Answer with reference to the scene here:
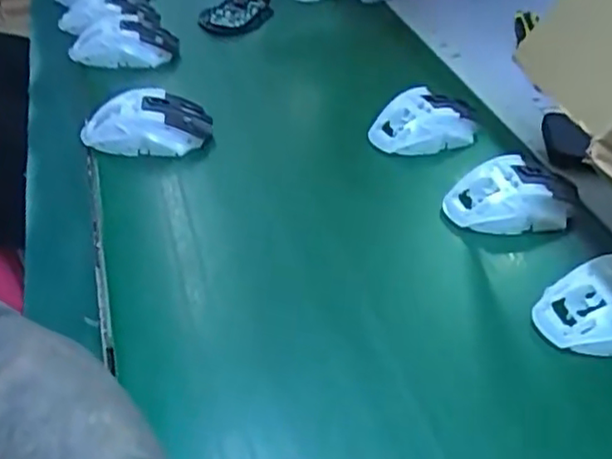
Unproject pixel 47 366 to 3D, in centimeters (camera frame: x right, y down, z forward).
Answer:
(-11.1, 5.9, 28.5)

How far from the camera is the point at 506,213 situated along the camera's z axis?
1.747 feet

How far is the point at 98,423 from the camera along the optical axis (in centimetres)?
25.9

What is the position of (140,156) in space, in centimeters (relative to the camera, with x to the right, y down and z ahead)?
(-14.6, -6.5, 58.5)

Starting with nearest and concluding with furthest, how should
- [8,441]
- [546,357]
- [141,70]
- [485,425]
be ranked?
1. [8,441]
2. [485,425]
3. [546,357]
4. [141,70]

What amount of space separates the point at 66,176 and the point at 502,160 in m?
0.366

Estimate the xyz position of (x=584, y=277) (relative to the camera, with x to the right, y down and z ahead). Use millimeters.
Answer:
(192, 33, 457)

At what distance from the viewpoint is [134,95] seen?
58.9 cm

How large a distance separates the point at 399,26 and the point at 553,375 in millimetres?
538

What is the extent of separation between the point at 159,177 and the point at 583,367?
377mm

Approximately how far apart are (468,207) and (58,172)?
344 mm

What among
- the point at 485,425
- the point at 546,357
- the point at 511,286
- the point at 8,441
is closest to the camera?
the point at 8,441

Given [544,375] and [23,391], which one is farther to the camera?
[544,375]

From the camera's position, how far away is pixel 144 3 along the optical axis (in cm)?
78.2

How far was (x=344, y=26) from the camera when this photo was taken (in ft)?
2.811

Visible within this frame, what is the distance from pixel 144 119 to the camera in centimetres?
58.6

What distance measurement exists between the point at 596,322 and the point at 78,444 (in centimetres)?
34.0

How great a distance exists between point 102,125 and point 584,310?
427mm

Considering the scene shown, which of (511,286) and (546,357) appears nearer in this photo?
(546,357)

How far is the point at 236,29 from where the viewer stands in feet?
2.660

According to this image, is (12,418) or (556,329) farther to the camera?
(556,329)

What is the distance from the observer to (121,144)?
58.3 cm

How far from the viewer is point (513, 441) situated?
38.8 centimetres
